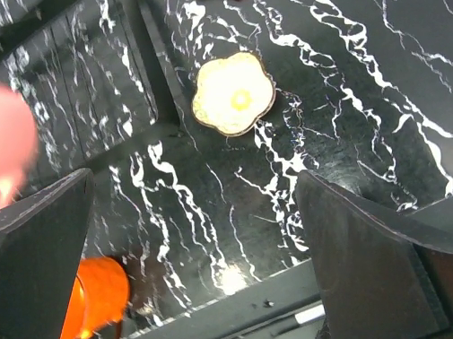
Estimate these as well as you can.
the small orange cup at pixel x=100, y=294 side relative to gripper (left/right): left
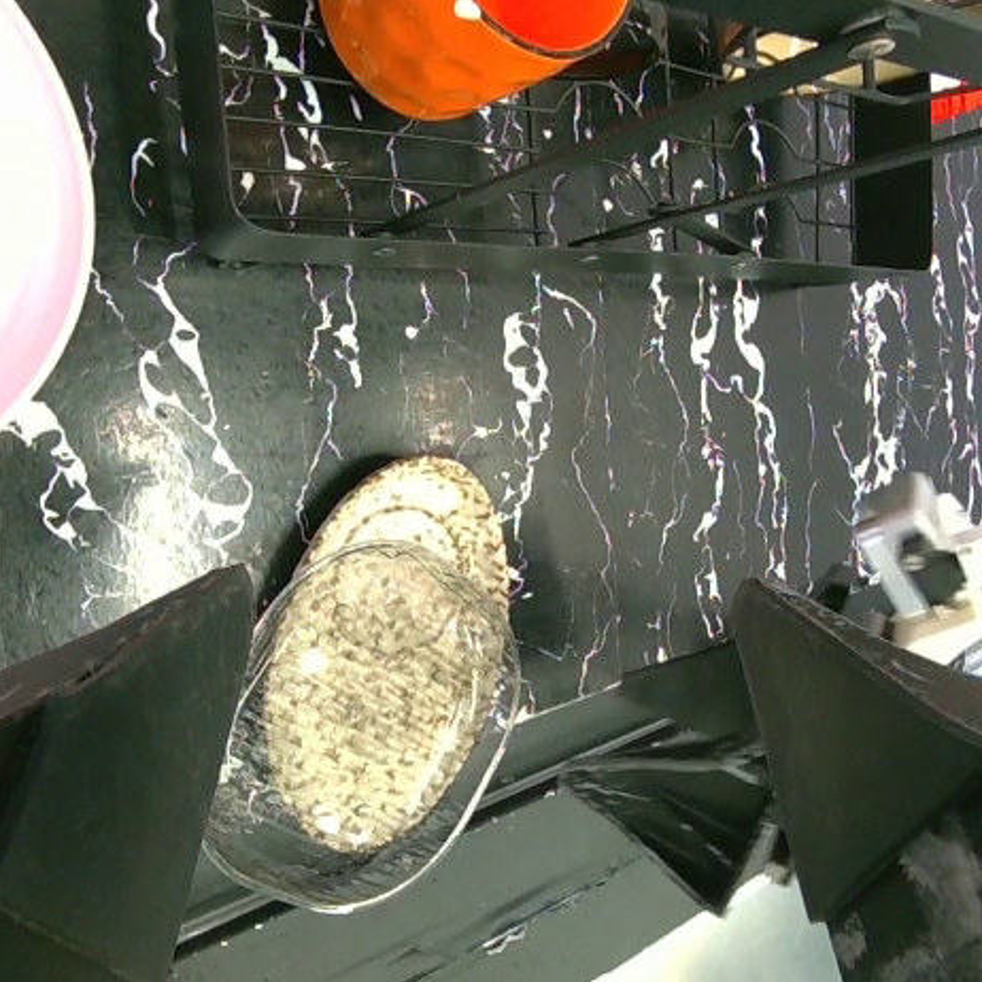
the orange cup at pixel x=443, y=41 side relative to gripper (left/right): left
